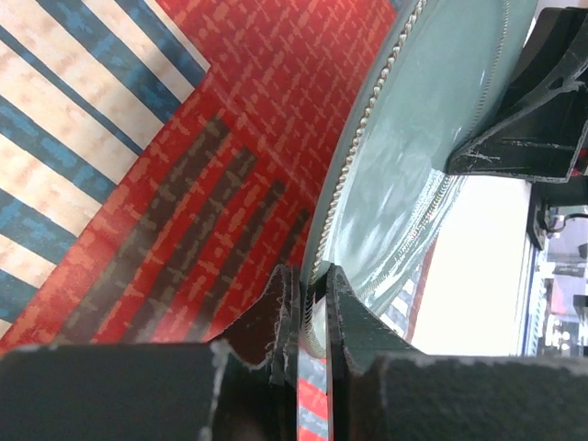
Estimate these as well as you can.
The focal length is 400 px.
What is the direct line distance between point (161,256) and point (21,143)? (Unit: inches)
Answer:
Estimated: 2.4 in.
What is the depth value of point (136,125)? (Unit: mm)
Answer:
It's 162 mm away.
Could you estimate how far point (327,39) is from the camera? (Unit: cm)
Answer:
Looks like 25.2 cm.
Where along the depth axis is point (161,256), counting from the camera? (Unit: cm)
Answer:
16.6 cm or so.
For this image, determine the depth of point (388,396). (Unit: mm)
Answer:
It's 30 mm away.
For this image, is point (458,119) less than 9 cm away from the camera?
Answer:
no
